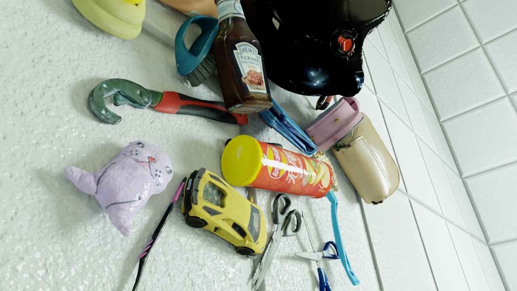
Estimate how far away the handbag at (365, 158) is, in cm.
86.0
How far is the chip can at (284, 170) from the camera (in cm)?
58.1
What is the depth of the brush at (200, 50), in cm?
55.1
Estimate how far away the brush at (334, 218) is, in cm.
67.8
